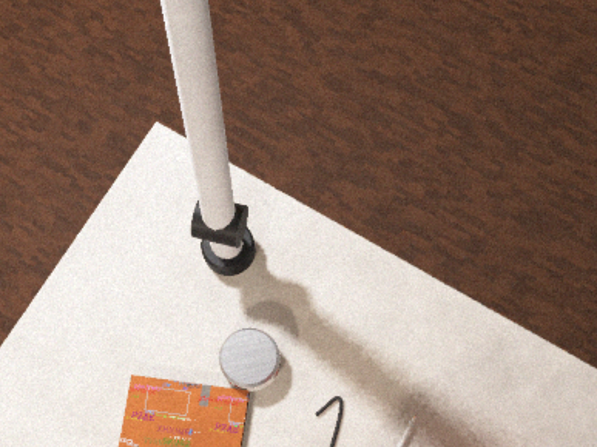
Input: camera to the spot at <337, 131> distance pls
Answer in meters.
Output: The spot at <337, 131> sits about 2.45 meters away.
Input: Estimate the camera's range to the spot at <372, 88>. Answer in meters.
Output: That's 2.48 meters.
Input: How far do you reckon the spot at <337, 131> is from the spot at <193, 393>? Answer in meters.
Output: 1.06 meters or so.
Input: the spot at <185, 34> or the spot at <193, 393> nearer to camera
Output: I'd say the spot at <185, 34>.
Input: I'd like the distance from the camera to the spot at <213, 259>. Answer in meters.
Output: Close to 1.56 meters.
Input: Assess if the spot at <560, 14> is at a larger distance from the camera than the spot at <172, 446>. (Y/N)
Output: Y
